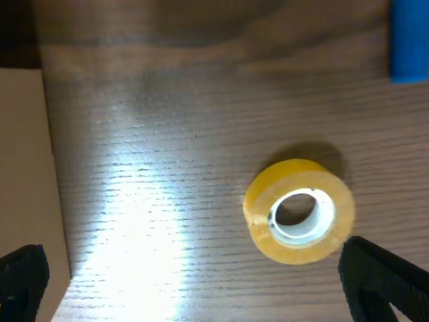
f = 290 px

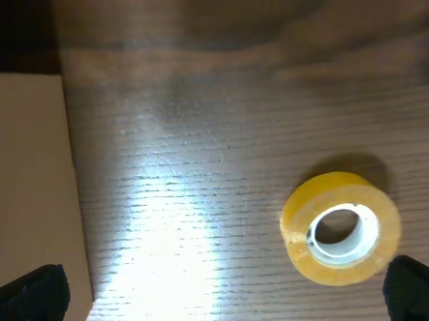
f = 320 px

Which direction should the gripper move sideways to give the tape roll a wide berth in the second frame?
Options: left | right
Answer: left
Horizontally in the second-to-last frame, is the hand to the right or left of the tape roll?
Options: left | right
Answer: left
